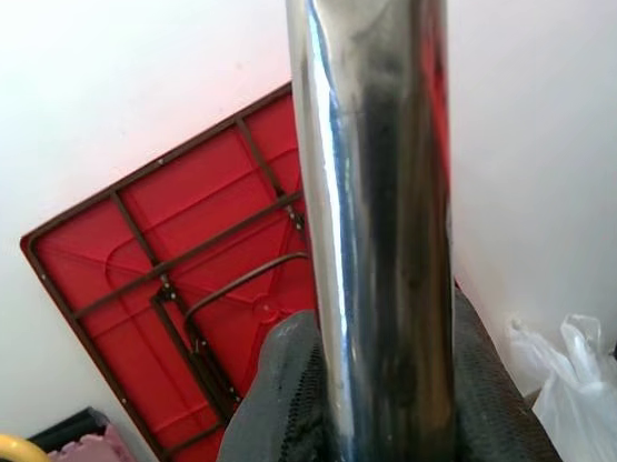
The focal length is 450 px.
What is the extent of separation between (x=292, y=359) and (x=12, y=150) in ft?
3.938

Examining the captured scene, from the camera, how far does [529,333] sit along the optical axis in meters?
1.038

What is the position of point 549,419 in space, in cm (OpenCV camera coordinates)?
(51.2, 39.9, 95.3)

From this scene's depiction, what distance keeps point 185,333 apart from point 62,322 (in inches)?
13.28

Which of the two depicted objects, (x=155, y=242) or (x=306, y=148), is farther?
(x=155, y=242)

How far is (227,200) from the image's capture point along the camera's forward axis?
1047mm

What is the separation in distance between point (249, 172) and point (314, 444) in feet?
3.264

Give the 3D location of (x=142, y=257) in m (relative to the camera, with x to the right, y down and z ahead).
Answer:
(-0.388, 0.060, 1.070)

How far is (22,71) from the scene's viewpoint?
100.9 cm

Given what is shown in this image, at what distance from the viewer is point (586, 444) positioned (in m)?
0.901

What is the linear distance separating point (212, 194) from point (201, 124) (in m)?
0.161

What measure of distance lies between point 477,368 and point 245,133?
3.253ft

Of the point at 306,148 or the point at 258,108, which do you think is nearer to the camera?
the point at 306,148

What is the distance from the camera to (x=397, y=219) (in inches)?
2.42

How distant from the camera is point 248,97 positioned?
101.5cm

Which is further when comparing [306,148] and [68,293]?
[68,293]

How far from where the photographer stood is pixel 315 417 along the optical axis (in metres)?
0.066

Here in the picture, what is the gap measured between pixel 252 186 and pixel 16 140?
54.9cm

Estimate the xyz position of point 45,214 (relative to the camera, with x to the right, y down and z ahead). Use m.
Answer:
(-0.616, -0.039, 1.070)

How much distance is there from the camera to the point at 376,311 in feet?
0.208

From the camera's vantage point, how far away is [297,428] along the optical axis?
0.212ft
